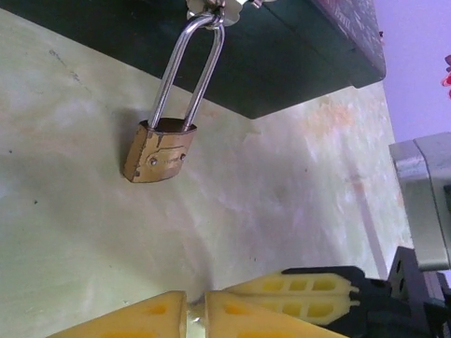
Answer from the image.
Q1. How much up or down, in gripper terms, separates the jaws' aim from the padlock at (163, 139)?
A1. 0.4 inches up.

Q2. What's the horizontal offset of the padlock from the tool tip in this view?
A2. 0.5 inches left.

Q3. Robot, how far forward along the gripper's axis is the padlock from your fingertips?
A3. 2.7 inches.

